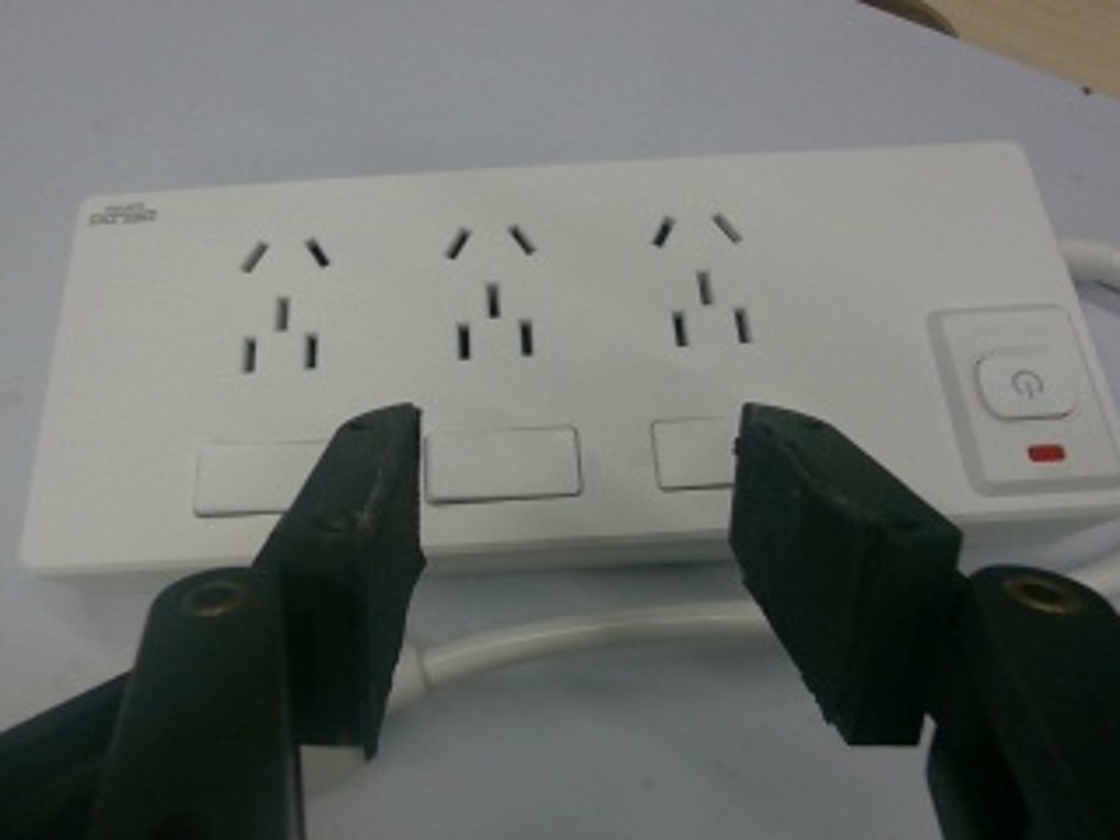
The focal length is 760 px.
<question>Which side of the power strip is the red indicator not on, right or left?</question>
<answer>left</answer>
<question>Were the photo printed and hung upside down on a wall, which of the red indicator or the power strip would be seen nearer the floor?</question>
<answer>the power strip</answer>
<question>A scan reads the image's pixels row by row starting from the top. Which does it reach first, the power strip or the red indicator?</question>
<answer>the power strip</answer>
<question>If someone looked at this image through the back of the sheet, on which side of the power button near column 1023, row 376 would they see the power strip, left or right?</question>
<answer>right</answer>
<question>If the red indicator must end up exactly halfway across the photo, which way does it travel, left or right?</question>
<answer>left</answer>
